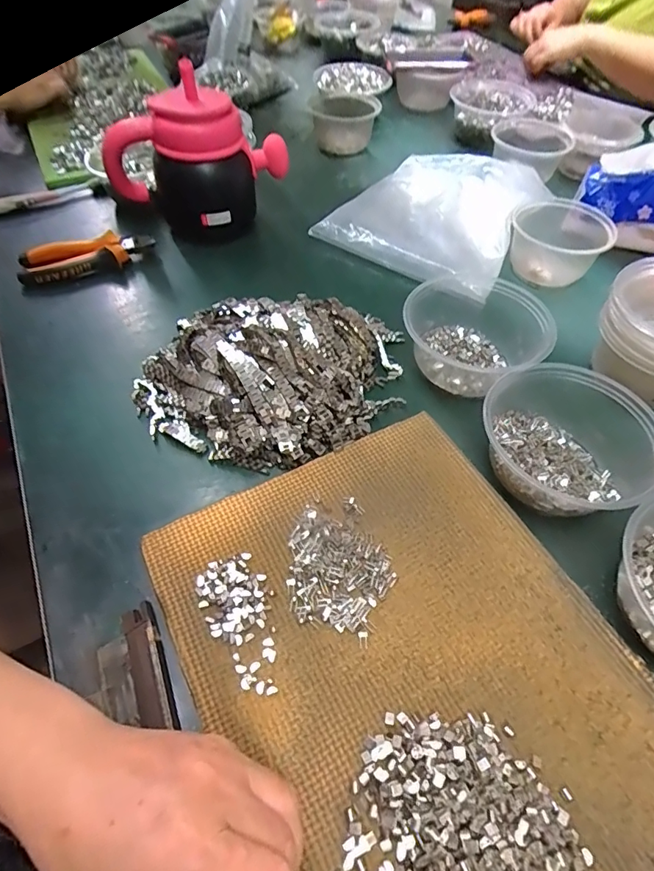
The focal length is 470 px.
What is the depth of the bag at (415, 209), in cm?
60.9
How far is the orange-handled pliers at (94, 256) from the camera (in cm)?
55.9
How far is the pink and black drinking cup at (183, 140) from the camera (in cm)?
58.1
